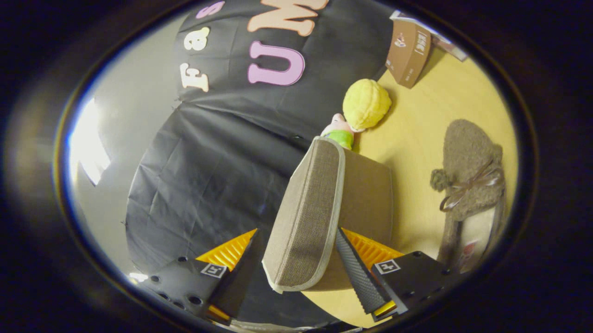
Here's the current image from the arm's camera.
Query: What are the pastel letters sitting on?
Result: The black sheet
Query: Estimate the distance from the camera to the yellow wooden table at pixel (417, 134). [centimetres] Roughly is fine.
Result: 22cm
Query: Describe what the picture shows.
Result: A fisheye view of a gripper with black and yellow fingers at a fabric box, with a fuzzy shoe, a yellow ball-like item and a brown box nearby, and letters on a black sheet.
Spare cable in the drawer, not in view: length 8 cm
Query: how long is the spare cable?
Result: 8 cm
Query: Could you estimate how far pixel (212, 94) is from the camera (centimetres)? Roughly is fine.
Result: 82cm
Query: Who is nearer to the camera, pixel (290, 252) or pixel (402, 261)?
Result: Pixel (402, 261)
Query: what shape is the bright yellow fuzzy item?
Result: Roughly round, like a ball
